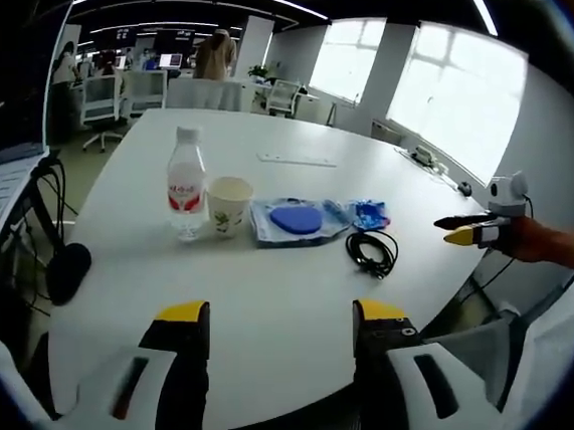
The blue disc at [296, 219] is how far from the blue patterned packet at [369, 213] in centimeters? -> The distance is about 21.0 cm.
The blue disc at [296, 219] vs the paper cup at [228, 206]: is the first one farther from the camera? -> yes
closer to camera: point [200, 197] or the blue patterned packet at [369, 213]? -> Closer: point [200, 197]
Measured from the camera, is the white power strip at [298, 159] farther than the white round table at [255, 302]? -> yes
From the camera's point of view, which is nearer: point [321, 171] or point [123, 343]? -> It looks like point [123, 343] is nearer.
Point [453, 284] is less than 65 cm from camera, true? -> yes
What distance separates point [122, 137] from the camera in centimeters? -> It's roughly 192.5 cm from the lens.
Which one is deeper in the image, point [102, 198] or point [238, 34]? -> The farther one is point [238, 34].
